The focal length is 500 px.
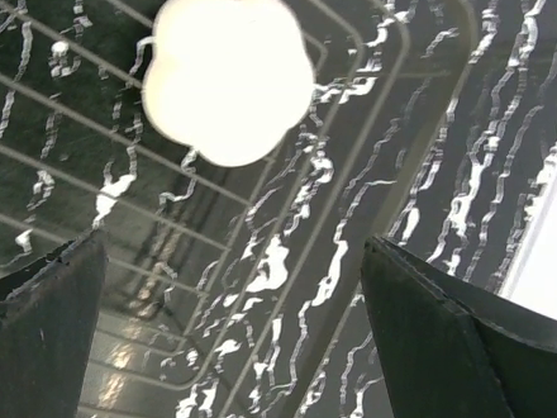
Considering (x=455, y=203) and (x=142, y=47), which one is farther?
(x=455, y=203)

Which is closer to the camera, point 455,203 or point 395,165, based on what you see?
point 395,165

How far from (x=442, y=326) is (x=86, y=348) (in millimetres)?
91

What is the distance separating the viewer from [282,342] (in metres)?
0.369

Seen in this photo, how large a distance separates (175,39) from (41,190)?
0.359 ft

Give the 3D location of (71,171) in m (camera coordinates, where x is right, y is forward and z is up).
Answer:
(-0.114, 0.264, 0.021)

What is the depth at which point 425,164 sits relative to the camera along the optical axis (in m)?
0.405

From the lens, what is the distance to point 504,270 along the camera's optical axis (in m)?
0.492

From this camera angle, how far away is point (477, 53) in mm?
408

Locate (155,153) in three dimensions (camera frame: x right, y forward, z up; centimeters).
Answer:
(-7.3, 28.6, 3.3)

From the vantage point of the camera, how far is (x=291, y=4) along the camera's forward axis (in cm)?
31.1

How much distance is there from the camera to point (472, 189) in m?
0.442

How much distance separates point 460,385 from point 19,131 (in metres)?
0.239

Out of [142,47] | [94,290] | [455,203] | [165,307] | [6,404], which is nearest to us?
[6,404]

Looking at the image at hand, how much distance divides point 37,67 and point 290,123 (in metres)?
0.135

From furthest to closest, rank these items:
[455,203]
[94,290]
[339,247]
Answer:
[455,203]
[339,247]
[94,290]

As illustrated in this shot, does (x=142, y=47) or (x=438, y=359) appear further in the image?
(x=142, y=47)

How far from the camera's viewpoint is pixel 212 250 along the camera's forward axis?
0.321 m

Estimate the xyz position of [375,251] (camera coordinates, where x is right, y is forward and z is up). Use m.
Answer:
(0.026, 0.139, -0.011)

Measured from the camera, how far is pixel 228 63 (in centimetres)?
22.9

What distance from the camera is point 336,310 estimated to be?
1.279ft

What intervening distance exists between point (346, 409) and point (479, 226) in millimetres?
197

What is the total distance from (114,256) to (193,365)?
0.097 metres
